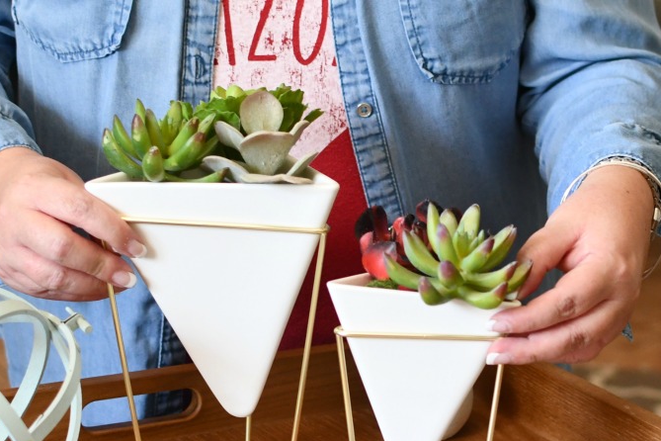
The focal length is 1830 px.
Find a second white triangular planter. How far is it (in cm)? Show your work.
Pixel: (223, 268)
Opposite edges: (198, 185), (254, 408)
Apparent size = √((254 − 198)² + (408 − 185)²) = 230 px
Actual size ≈ 13.1 cm
Distance = focal length × actual size / apparent size = 1830 × 13.1 / 230 = 104.2 cm
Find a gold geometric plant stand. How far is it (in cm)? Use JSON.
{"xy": [247, 420], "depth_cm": 114.0}
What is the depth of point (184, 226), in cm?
102.7
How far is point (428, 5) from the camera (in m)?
1.277
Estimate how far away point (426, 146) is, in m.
1.325
